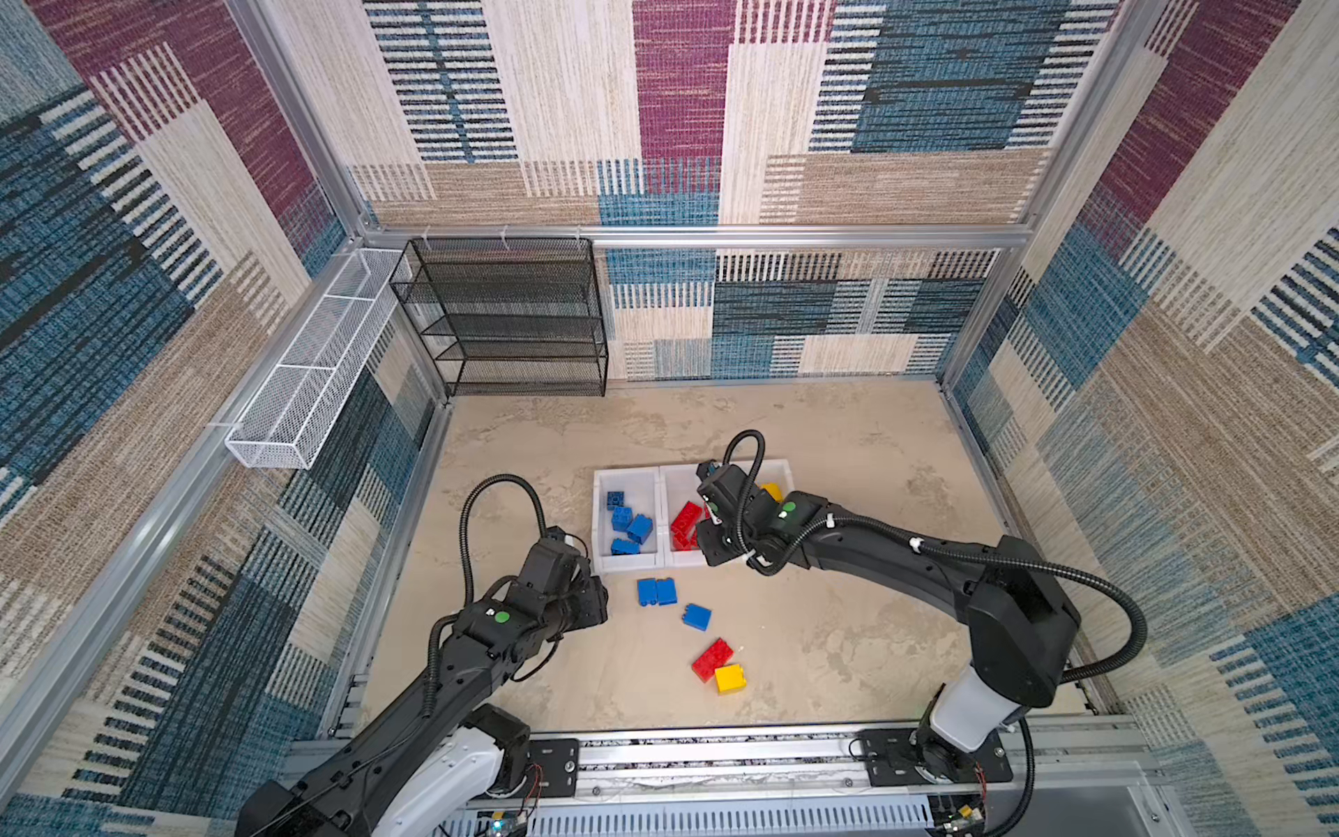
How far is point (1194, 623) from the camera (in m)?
0.683
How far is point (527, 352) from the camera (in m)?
1.185
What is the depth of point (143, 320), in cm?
56.8
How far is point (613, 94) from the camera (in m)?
0.790
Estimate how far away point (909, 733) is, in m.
0.771
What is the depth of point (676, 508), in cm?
99.2
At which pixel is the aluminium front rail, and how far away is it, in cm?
(1098, 766), 75.5 cm
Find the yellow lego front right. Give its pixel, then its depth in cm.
(731, 677), 80.6 cm
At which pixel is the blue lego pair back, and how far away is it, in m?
(657, 593), 0.897 m
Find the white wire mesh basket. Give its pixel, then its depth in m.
(298, 404), 0.738 m
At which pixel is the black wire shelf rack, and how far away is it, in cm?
(498, 316), 111.4 cm
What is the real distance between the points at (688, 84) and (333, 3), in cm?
48.2
